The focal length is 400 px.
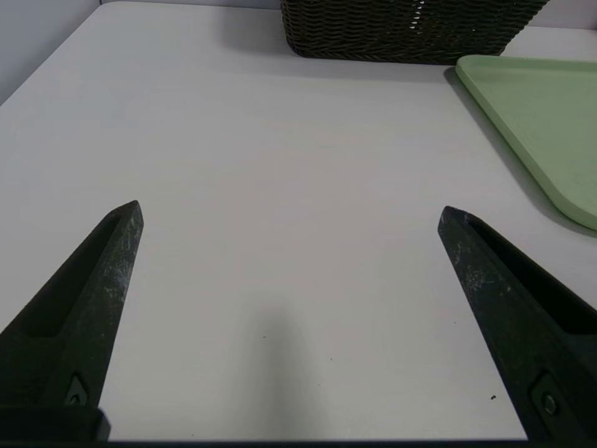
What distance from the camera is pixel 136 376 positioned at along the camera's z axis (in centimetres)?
17.2

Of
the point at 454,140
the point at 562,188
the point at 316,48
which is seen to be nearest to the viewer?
the point at 562,188

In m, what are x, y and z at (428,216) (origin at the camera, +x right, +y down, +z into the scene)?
(0.084, -0.005, 0.272)

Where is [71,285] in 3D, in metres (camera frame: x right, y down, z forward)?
(-0.048, 0.013, 0.080)

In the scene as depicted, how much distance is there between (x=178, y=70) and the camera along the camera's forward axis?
1.290 feet

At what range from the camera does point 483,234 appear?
0.354ft

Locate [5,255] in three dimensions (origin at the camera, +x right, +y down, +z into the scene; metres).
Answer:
(-0.164, 0.018, 0.208)

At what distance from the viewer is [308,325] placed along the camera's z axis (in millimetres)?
202

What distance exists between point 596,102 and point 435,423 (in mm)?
392

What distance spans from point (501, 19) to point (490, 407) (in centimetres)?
38.4

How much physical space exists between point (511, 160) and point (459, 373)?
20.4 cm

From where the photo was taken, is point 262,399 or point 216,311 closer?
point 262,399

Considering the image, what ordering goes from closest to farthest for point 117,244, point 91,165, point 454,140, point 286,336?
point 117,244
point 286,336
point 91,165
point 454,140

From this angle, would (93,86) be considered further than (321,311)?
Yes

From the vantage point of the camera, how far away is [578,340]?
7.7 centimetres

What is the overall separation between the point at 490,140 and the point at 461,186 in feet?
0.261

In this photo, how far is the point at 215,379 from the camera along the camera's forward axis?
176 mm

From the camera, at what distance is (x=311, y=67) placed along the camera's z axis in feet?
1.391

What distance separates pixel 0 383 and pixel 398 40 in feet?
1.494

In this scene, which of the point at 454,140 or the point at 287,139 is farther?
the point at 454,140

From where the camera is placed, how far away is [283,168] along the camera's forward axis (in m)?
0.292

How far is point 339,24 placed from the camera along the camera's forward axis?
0.409 meters

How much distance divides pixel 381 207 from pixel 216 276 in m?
0.121
